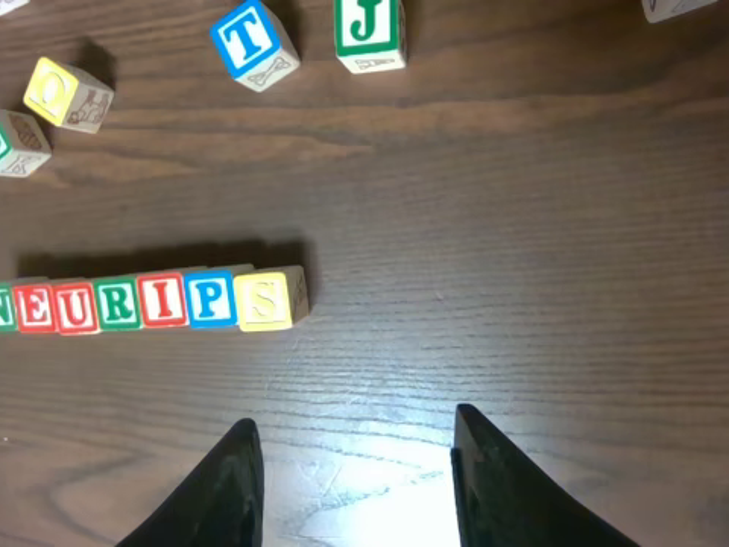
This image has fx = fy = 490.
Operator: how far away is the point at 593,448 from the camera in this shot
Robot: 26.1 cm
Operator: how far away is the point at 251,186 from the camera in this shot
Robot: 28.2 cm
Operator: how far away is the point at 662,205 from the camera in this shot
Robot: 23.9 cm
